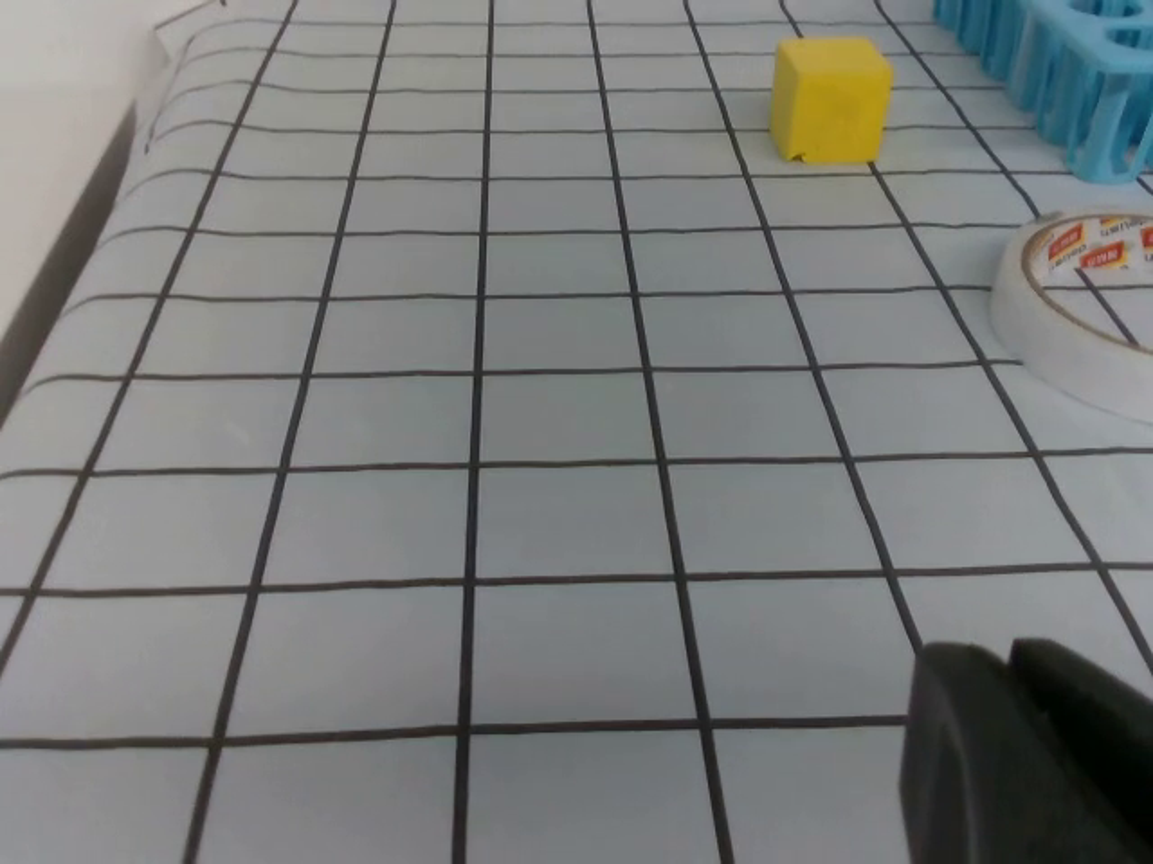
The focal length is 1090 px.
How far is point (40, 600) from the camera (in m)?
0.251
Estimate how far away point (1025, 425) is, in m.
0.309
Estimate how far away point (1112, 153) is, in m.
0.418
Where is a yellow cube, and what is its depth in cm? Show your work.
Location: (831, 101)
Edges: (771, 100), (889, 100)
Size in pixels = 889 - 771 = 118 px
Real size ≈ 4.6 cm
Distance from the camera = focal length · real size / size in pixels = 1090 · 4.6 / 118 = 42.5 cm
